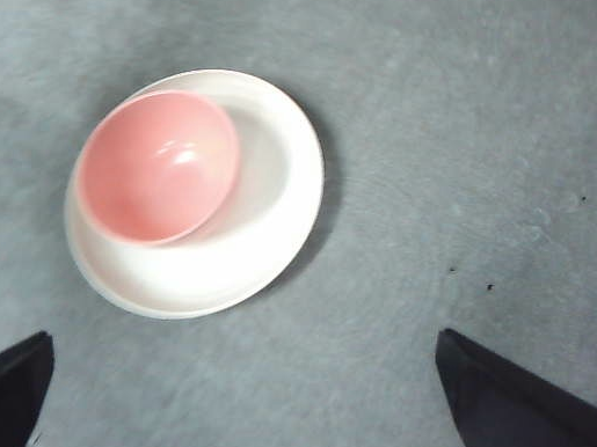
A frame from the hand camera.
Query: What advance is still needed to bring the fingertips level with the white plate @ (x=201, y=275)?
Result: 0.241m
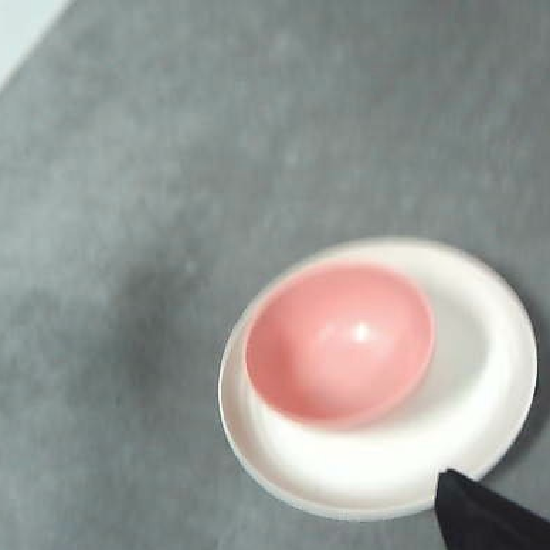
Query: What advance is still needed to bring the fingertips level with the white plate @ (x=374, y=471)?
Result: 0.240m
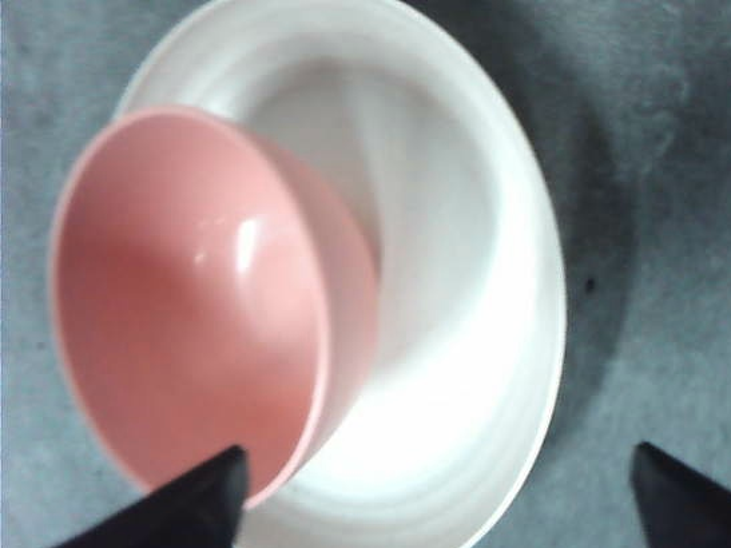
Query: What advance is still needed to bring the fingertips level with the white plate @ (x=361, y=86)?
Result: 0.116m
